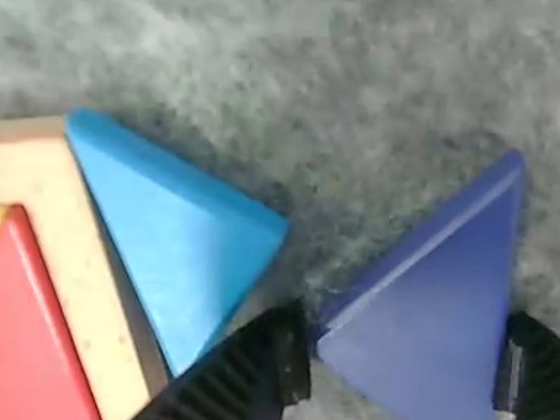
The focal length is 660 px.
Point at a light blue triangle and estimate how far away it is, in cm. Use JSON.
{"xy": [178, 245], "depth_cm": 10.3}
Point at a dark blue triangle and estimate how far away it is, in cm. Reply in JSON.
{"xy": [432, 327], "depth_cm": 11.2}
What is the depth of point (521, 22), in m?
0.09
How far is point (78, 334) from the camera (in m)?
0.11
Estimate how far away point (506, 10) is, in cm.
8.9
